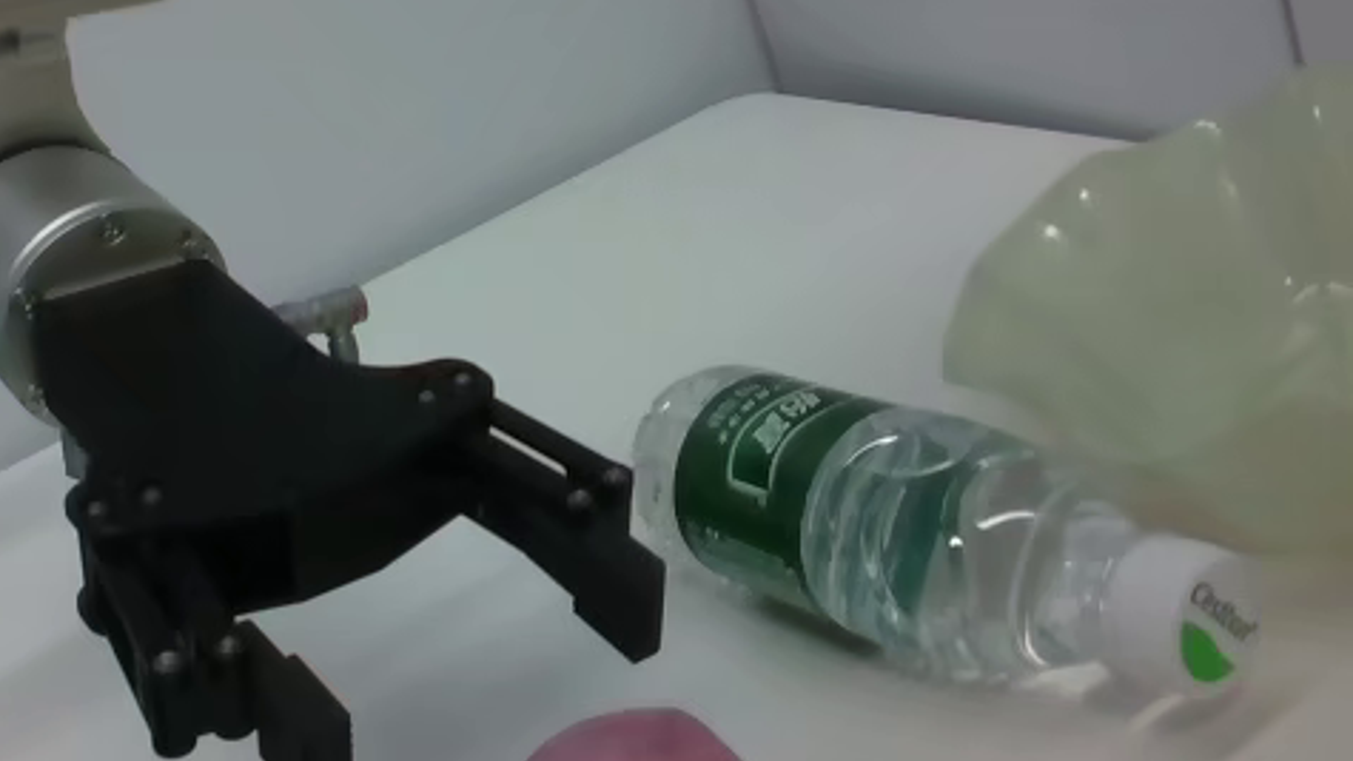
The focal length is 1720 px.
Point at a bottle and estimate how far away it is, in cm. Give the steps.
Pixel: (932, 531)
Edges: (892, 655), (996, 430)
Size in pixels = sqrt((996 - 892)^2 + (655 - 430)^2) = 248 px
Physical size: about 6.0 cm
Depth = focal length * physical size / size in pixels = 1720 * 6.0 / 248 = 41.6 cm
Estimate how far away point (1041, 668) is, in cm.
39.1
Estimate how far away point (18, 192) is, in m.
0.41
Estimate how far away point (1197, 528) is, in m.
0.41
